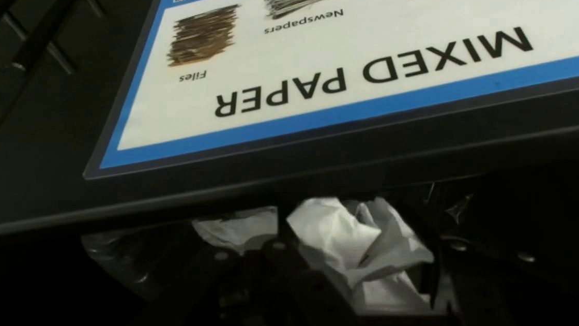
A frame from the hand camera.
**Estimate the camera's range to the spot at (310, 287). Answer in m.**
0.095 m

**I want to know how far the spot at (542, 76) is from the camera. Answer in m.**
0.167 m

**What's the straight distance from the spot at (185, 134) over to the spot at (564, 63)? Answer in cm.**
17.8 cm

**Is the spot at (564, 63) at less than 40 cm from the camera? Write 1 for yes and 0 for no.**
1

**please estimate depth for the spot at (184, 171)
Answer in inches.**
7.3 in

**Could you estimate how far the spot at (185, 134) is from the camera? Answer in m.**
0.200 m

